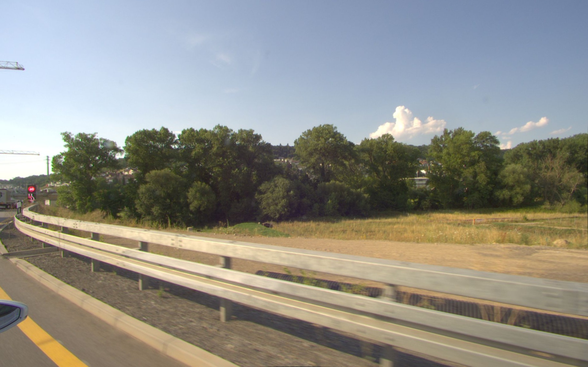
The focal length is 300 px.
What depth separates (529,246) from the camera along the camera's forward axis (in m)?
13.7

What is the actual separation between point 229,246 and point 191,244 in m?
1.81

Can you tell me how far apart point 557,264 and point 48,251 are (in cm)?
1534

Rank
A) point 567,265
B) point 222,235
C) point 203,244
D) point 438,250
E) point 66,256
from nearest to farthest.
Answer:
point 66,256 < point 567,265 < point 438,250 < point 203,244 < point 222,235

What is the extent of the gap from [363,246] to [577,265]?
703 centimetres

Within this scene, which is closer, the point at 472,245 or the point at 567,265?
the point at 567,265

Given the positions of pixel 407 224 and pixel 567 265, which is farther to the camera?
pixel 407 224

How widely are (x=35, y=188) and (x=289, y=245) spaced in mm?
75645

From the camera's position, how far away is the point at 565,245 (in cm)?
1608

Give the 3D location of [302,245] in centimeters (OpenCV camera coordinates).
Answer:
(36, 235, 1309)

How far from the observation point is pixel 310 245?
13.1m

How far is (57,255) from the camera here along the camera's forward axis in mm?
7300

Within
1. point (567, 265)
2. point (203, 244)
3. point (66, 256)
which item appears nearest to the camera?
point (66, 256)

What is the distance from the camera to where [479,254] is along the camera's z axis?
456 inches

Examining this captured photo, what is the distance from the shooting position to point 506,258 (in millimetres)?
11006

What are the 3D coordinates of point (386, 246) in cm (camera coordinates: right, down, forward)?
(404, 241, 1313)

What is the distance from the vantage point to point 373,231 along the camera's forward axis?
2576 inches

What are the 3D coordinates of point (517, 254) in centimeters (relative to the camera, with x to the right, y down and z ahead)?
(879, 249, 1185)

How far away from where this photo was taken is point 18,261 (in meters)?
6.51

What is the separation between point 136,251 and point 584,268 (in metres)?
15.5

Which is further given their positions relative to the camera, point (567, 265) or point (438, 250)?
point (438, 250)

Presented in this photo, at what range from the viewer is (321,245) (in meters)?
13.0

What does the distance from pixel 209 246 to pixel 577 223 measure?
87.5 m
